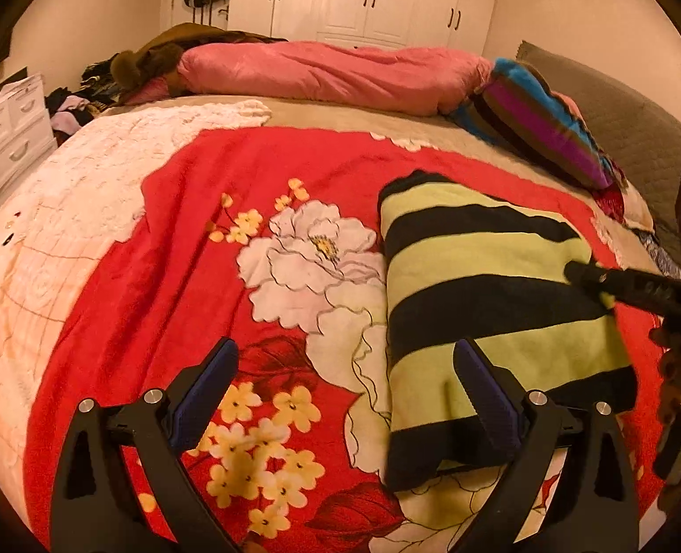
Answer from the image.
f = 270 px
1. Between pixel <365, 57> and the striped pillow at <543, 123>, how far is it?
Just about 0.519 m.
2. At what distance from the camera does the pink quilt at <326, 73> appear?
Looks like 0.548 m.
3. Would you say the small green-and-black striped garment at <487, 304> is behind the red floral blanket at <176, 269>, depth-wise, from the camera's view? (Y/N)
N
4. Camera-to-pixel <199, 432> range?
I'd estimate 0.070 m.
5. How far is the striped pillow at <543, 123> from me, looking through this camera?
The striped pillow at <543, 123> sits about 0.464 m away.
